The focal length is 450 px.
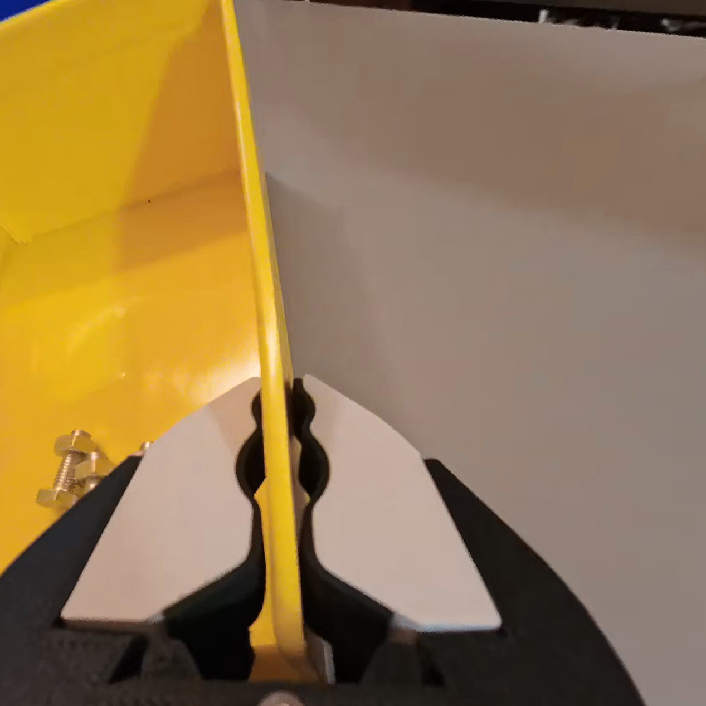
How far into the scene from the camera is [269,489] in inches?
3.63

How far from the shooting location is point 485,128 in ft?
0.923

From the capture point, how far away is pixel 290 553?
0.276 feet

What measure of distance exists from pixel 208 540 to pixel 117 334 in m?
0.199

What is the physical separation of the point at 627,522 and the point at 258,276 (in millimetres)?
145

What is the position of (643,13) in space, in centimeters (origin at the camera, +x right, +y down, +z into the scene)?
(15.7, -18.5, 31.1)

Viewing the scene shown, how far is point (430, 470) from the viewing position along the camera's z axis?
9.5 cm

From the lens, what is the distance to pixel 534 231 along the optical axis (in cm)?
23.6

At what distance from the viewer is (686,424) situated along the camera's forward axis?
17.6 cm

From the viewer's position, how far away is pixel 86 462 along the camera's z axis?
0.184 metres

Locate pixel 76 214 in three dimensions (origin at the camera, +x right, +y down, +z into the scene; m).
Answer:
(-0.183, -0.088, 0.282)

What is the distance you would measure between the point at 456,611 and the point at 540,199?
0.223m

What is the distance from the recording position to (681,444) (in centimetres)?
17.3

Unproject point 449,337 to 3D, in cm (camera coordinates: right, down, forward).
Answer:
(4.0, -0.4, 21.0)

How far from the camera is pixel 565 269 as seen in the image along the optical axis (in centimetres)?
22.1
